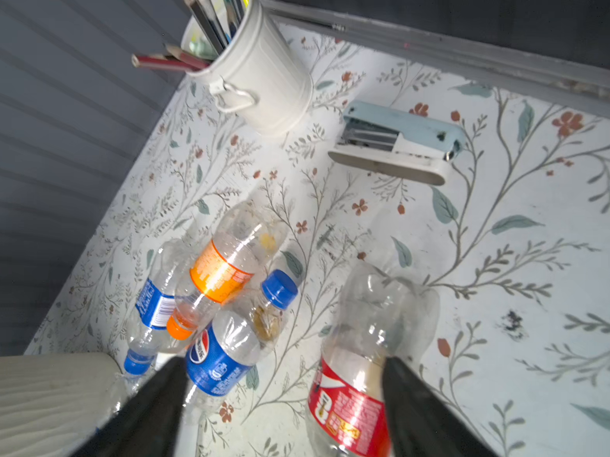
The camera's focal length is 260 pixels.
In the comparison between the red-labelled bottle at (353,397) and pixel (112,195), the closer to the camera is the red-labelled bottle at (353,397).
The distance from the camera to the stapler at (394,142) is 22 cm.
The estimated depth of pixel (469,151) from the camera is 21 cm.
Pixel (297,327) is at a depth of 25 cm.
